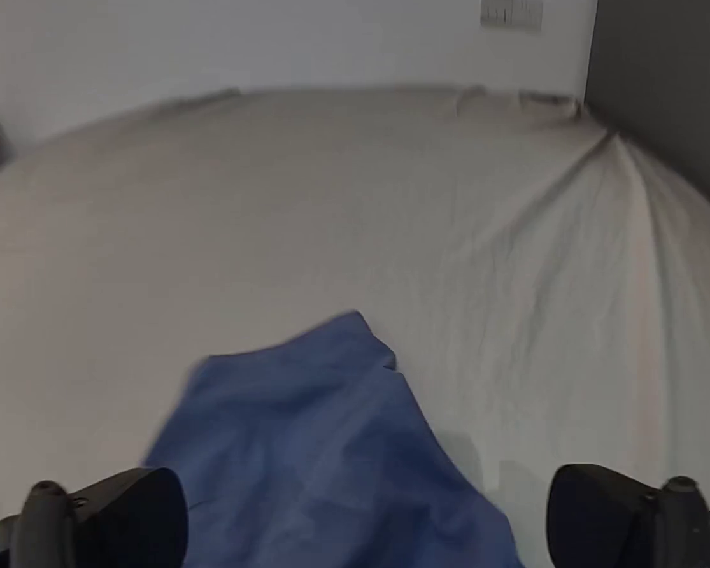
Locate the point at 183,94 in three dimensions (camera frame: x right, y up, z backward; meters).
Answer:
(-0.547, 0.602, -0.972)

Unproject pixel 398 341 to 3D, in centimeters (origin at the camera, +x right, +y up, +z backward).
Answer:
(3.1, -4.0, -25.0)

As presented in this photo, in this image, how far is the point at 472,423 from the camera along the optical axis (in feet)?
0.649

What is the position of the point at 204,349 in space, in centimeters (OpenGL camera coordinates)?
(-11.2, -4.8, -25.1)

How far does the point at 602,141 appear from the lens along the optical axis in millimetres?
607

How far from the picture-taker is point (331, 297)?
28.6 cm

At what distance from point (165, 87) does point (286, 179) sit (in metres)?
0.872

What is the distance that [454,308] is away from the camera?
0.270 meters

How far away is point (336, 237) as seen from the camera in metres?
0.349

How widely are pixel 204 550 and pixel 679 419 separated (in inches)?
12.46

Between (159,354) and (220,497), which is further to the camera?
(159,354)

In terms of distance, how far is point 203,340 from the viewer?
0.258 metres

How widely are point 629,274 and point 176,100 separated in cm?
123.4

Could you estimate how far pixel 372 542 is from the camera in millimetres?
149

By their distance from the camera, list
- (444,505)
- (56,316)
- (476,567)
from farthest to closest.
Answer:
(56,316) > (444,505) > (476,567)

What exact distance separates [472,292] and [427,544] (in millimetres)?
192

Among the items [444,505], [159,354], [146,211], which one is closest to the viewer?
[444,505]

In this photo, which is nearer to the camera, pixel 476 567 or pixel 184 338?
pixel 476 567

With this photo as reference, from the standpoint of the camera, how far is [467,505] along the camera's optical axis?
15.6 centimetres

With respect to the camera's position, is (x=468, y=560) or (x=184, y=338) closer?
(x=468, y=560)

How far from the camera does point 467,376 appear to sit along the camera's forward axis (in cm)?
22.4

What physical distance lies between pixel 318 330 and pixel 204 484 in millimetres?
129

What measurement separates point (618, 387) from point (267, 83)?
1.098 metres
